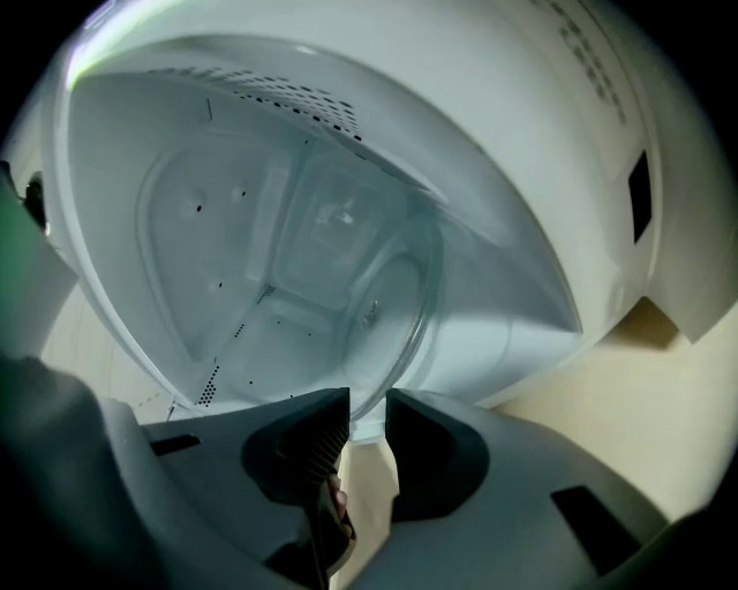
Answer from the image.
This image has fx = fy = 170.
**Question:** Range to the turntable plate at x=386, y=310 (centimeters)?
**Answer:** 20.2 centimeters

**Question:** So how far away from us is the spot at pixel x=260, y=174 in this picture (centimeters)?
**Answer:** 15.2 centimeters

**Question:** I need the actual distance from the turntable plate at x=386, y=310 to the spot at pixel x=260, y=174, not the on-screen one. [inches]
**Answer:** 8.5 inches

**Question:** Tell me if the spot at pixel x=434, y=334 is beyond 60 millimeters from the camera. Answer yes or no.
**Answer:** Yes

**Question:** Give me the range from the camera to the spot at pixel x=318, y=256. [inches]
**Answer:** 12.2 inches

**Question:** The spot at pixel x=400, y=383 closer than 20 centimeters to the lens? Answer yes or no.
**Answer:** Yes

